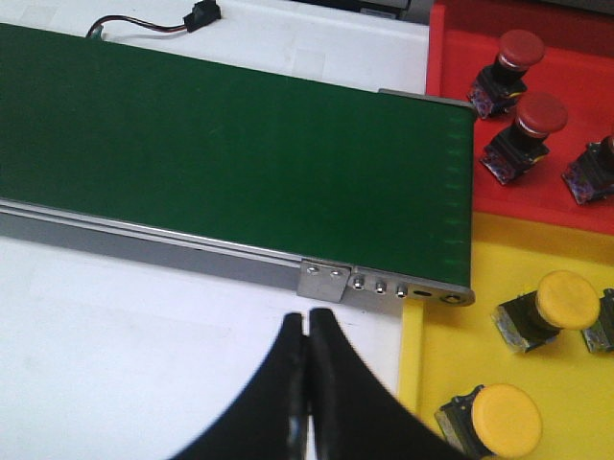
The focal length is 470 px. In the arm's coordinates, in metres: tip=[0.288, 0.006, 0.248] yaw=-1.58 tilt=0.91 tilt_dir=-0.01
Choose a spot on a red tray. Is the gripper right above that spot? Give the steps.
Red tray: pixel (451, 57)
Spot straight below the gripper: (314, 448)
Offset right in the image ~ 0.154 m
Offset up in the image ~ 0.359 m
Image right, in the arm's axes = (cos(yaw), sin(yaw)) = (cos(-1.58), sin(-1.58)) = (-0.009, -1.000)
Image up, in the arm's axes = (-sin(yaw), cos(yaw)) = (1.000, -0.009)
Move = offset right * image right + offset up * image up = 0.154 * (-0.009, -1.000) + 0.359 * (1.000, -0.009) = (0.358, -0.157) m
Goal = tip + move = (0.288, 0.006) + (0.358, -0.157) = (0.646, -0.151) m
Distance to move = sqrt(0.358**2 + (-0.157)**2) = 0.391 m
Lined up (within 0.02 m)? 0.391 >= 0.02, so no
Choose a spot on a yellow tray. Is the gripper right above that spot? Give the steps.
Yellow tray: pixel (422, 384)
Spot straight below the gripper: (314, 448)
Offset right in the image ~ 0.078 m
Offset up in the image ~ 0.039 m
Image right, in the arm's axes = (cos(yaw), sin(yaw)) = (cos(-1.58), sin(-1.58)) = (-0.009, -1.000)
Image up, in the arm's axes = (-sin(yaw), cos(yaw)) = (1.000, -0.009)
Move = offset right * image right + offset up * image up = 0.078 * (-0.009, -1.000) + 0.039 * (1.000, -0.009) = (0.038, -0.078) m
Goal = tip + move = (0.288, 0.006) + (0.038, -0.078) = (0.326, -0.072) m
Distance to move = sqrt(0.038**2 + (-0.078)**2) = 0.087 m
Lined up (within 0.02 m)? 0.087 >= 0.02, so no
